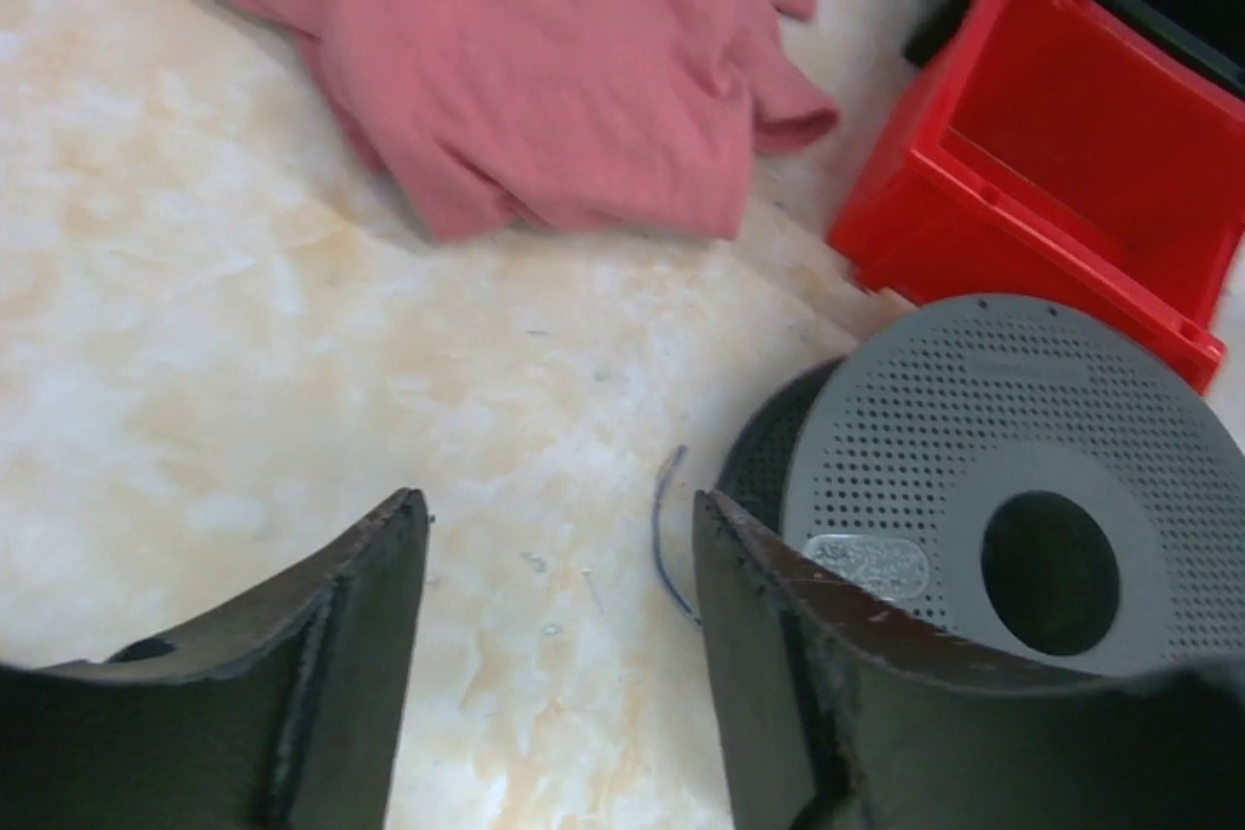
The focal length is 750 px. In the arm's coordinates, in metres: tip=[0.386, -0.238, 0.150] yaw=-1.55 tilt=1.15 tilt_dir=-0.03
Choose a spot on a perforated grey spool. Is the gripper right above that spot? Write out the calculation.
Perforated grey spool: pixel (996, 402)
Spot straight below the gripper: (509, 567)
Error right in the picture ≈ 0.165 m
Error up in the picture ≈ 0.055 m
Picture right, in the arm's axes = (cos(yaw), sin(yaw)) = (cos(-1.55), sin(-1.55)) = (0.021, -1.000)
Picture up, in the arm's axes = (-sin(yaw), cos(yaw)) = (1.000, 0.021)
Move = error right * picture right + error up * picture up = 0.165 * (0.021, -1.000) + 0.055 * (1.000, 0.021) = (0.058, -0.164) m
Target = tip + move = (0.386, -0.238) + (0.058, -0.164) = (0.444, -0.402) m
Distance to move = sqrt(0.058^2 + (-0.164)^2) = 0.174 m
Lined up (within 0.02 m)? 0.174 >= 0.02, so no
